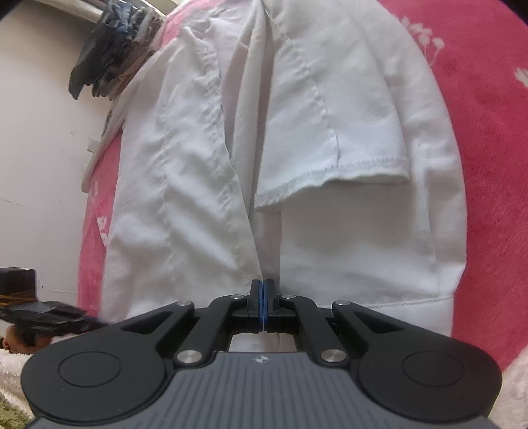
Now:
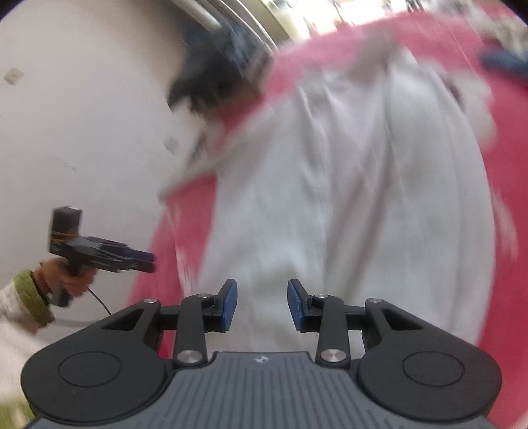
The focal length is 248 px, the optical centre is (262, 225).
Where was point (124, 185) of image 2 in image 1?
[58, 200]
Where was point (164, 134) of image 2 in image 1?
[84, 139]
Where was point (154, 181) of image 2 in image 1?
hidden
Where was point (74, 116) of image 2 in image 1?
out of view
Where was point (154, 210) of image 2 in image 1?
hidden
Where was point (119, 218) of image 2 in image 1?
[64, 235]
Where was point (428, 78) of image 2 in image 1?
out of view
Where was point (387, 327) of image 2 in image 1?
on the gripper
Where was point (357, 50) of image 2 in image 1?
out of view
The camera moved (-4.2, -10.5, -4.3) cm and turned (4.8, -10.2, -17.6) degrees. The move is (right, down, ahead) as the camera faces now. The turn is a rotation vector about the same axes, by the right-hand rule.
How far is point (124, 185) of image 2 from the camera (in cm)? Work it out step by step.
In image 1: (58, 200)
Lens distortion: too large to triangulate
Depth ≈ 115.0 cm
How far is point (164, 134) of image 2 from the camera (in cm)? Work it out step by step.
In image 1: (84, 139)
Lens distortion: too large to triangulate
Depth ≈ 129.8 cm
